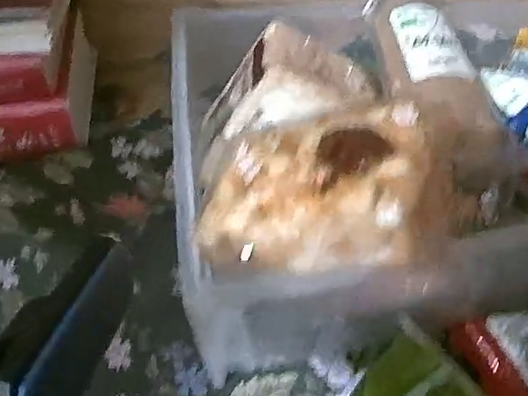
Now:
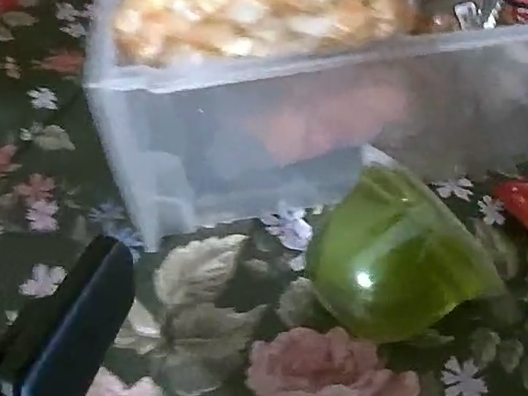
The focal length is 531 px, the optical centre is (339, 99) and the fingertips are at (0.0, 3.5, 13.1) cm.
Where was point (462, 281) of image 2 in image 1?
out of view
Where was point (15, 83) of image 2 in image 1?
[80, 228]
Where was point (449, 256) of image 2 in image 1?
out of view
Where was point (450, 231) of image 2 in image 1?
[466, 387]
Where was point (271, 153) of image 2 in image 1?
[320, 318]
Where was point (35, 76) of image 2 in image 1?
[99, 220]
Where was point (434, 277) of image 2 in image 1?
out of view
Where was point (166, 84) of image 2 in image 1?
[247, 295]
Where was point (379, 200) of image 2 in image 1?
[411, 362]
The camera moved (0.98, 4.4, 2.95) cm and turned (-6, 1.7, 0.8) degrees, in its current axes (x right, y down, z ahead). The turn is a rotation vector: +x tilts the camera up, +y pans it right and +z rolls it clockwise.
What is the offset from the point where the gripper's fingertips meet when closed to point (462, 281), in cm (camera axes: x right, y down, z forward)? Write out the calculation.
In image 1: out of view, so can't triangulate
Depth ≈ 12.7 cm
Right of the camera ≈ 3.1 cm
Down from the camera ≈ 4.6 cm
Offset = (right, down, depth) - fingertips = (3.1, 4.6, 12.7) - (0.0, 3.5, 13.1) = (3.1, 1.1, -0.4) cm
Between the fingers? maybe
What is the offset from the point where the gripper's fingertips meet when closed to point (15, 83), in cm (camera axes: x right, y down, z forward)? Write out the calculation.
In image 1: (80, 228)
Lens distortion: too large to triangulate
Depth ≈ 18.8 cm
Right of the camera ≈ -13.3 cm
Down from the camera ≈ -0.6 cm
Offset = (right, down, depth) - fingertips = (-13.3, -0.6, 18.8) - (0.0, 3.5, 13.1) = (-13.3, -4.1, 5.7) cm
Between the fingers? no
